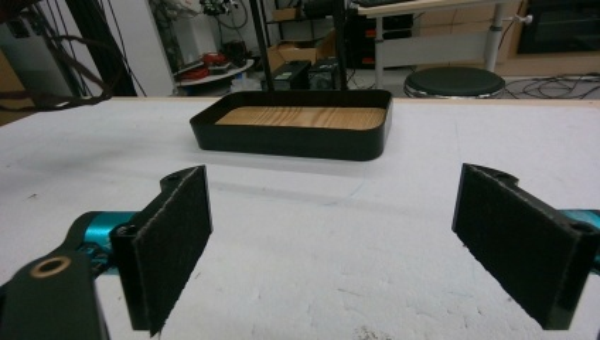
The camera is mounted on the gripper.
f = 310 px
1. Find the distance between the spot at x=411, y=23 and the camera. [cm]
approximately 245.6 centimetres
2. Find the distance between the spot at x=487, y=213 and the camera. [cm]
approximately 7.0 centimetres
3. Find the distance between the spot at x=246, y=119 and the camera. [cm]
approximately 35.7 centimetres
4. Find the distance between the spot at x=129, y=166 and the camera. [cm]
approximately 31.6 centimetres
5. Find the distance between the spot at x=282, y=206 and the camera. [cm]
approximately 22.8 centimetres
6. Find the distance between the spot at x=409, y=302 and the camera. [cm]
approximately 15.0 centimetres
